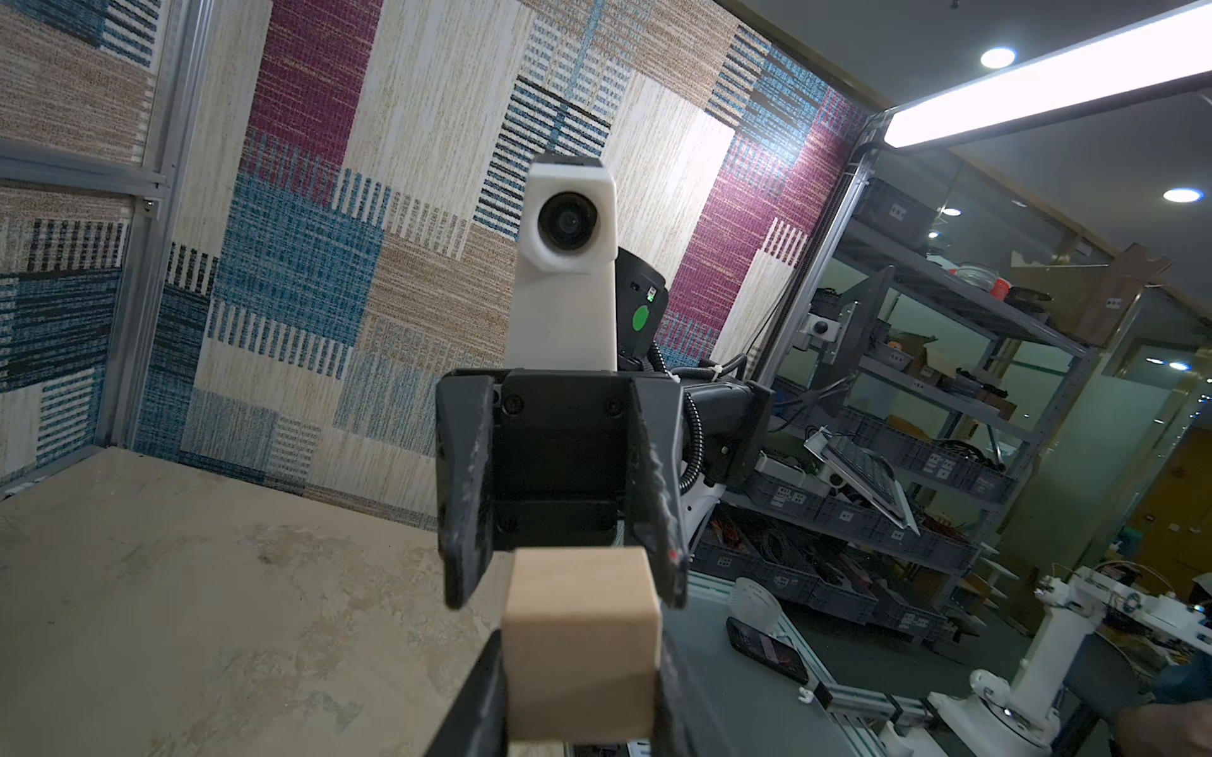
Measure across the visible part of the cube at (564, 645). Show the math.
True size ≈ 2.9 cm
Edges: (502, 645), (661, 645)
Size in pixels = 661 - 502 = 159 px
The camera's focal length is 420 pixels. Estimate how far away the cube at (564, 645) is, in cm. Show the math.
Depth = focal length × true size / size in pixels = 420 × 2.9 / 159 = 7.7 cm
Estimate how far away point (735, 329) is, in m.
0.802
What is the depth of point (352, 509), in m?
0.765
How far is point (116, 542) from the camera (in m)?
0.513
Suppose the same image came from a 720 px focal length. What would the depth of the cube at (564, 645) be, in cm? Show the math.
Depth = focal length × true size / size in pixels = 720 × 2.9 / 159 = 13.1 cm
